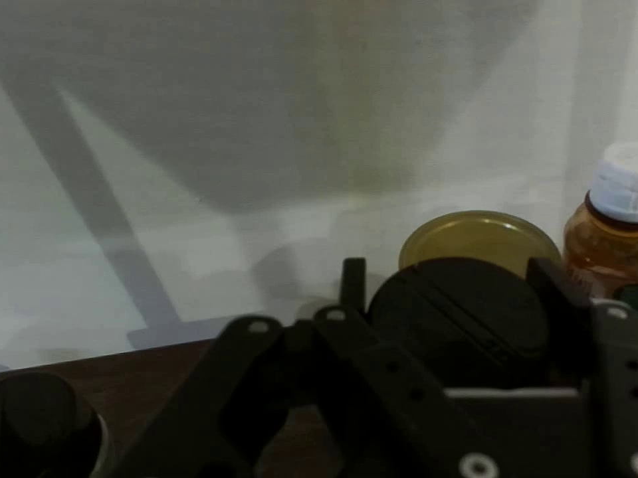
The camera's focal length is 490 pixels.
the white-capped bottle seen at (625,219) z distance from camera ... 177mm
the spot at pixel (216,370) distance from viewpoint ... 102mm
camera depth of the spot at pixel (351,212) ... 418mm
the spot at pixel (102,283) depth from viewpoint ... 463mm
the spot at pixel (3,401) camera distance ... 183mm
